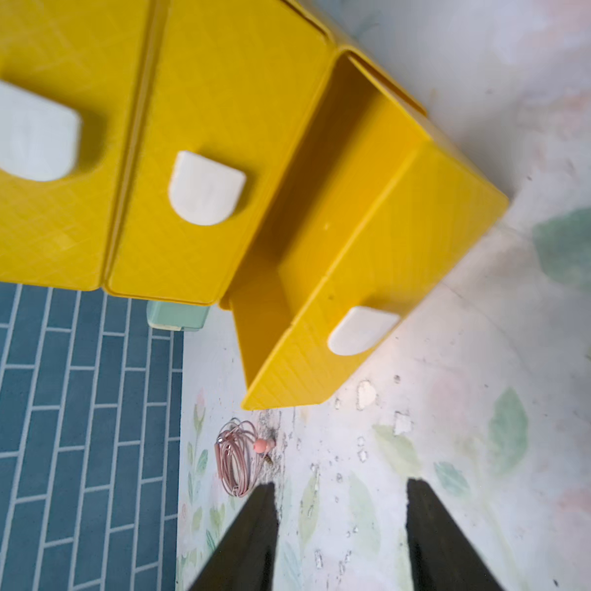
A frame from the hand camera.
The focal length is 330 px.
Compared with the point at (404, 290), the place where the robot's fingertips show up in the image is lower.
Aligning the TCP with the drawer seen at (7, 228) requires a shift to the left.
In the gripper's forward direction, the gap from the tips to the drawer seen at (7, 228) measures 102 millimeters.
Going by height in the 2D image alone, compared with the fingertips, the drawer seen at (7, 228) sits higher.
